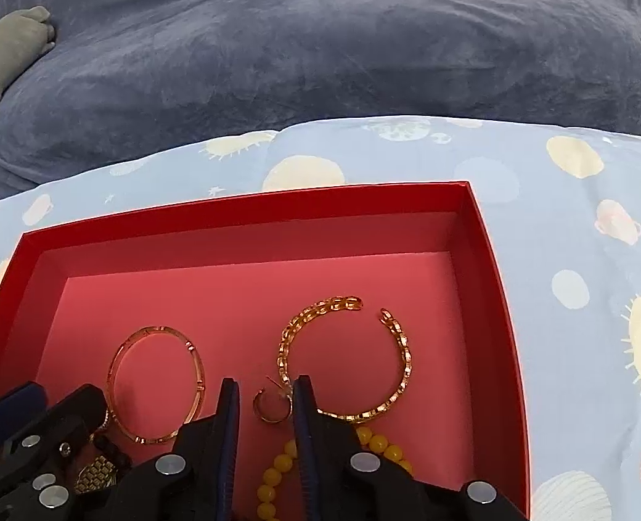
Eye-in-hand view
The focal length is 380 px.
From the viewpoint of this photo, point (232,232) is 17.8 centimeters away.
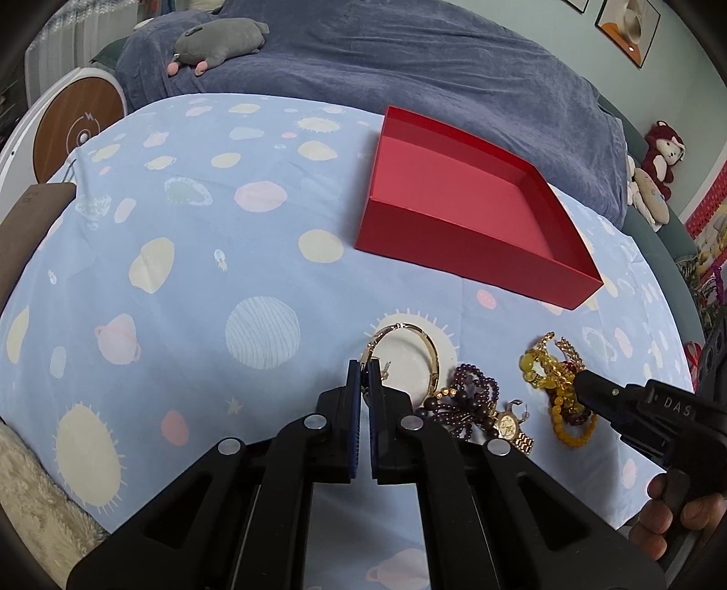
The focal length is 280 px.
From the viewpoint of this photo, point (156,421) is 10.8 centimeters away.
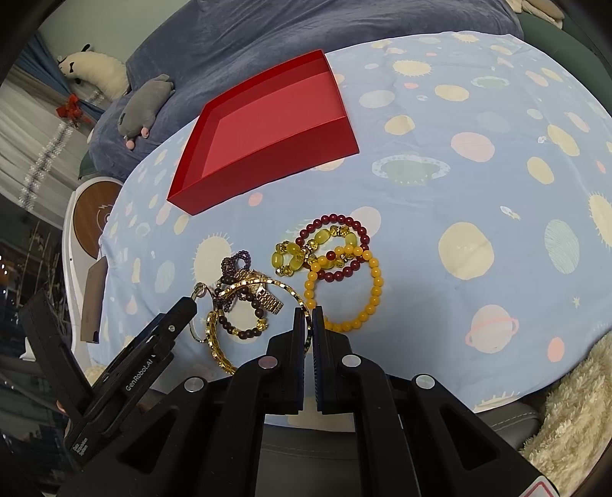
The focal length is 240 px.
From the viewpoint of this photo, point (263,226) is 23.8 centimeters away.
